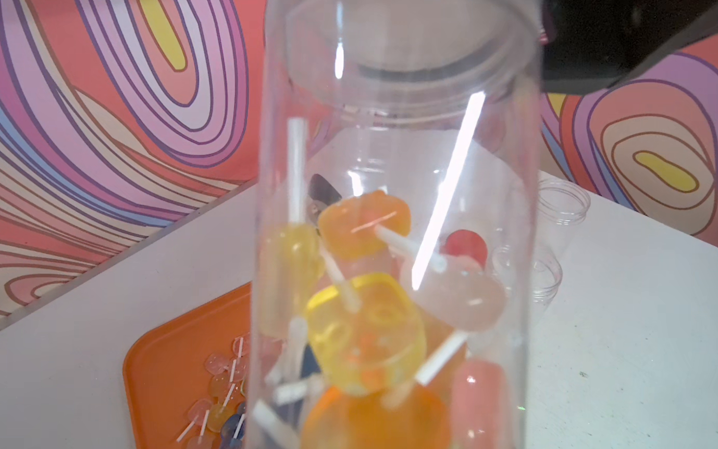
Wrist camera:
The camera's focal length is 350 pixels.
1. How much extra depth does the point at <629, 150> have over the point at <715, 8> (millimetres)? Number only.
504
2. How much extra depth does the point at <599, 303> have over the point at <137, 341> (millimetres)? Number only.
57
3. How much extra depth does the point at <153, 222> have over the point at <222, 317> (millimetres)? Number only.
121
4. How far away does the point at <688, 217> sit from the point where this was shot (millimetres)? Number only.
563
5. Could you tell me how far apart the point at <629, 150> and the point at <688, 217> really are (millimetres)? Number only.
135
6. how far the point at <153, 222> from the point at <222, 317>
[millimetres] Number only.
219
